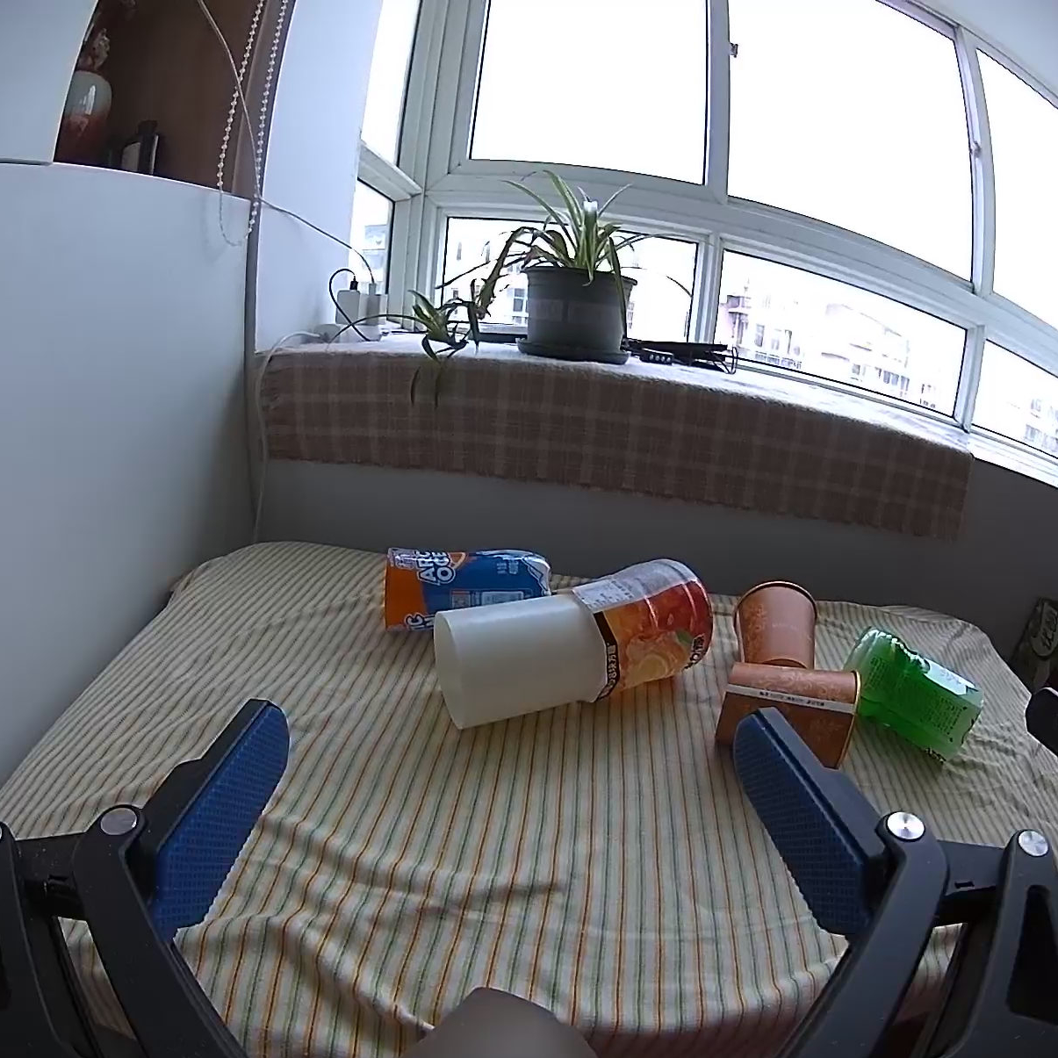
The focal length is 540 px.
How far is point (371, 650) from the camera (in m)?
0.387
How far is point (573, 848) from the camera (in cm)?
24.3
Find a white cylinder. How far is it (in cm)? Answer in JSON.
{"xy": [526, 656], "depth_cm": 30.8}
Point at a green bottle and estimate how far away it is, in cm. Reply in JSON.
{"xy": [910, 695], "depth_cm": 29.7}
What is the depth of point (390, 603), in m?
0.383
